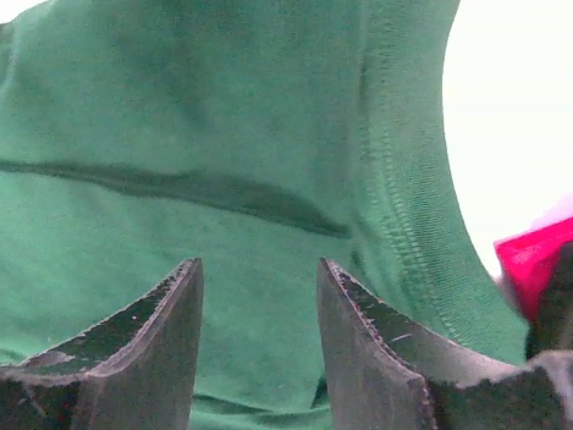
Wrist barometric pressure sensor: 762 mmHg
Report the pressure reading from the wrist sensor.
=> 762 mmHg
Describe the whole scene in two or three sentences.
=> A green cloth with a stitched hem and a long fold covers most of the view, lying against a bright white background. Two dark gripper fingers reach in from the bottom edge. At the right edge there is a bright pinkish-red object, with something dark below it.
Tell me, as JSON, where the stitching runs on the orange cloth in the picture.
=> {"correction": "the cloth is green, not orange", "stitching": "along the hem on its right side"}
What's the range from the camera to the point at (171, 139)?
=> about 18.1 cm
